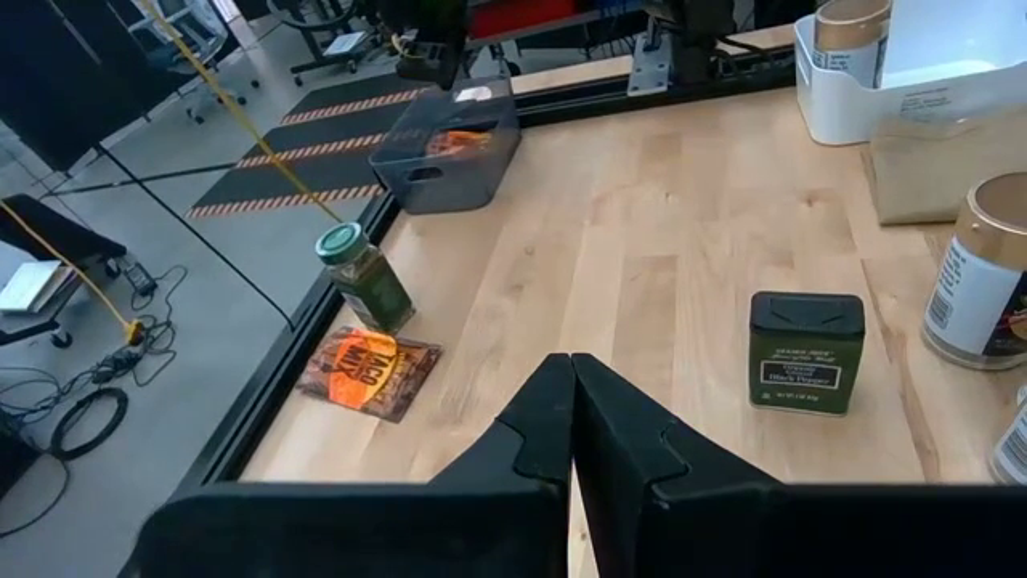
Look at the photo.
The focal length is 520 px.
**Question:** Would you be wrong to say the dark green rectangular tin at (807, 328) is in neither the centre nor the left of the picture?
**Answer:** no

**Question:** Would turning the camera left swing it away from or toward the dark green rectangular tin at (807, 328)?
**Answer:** away from

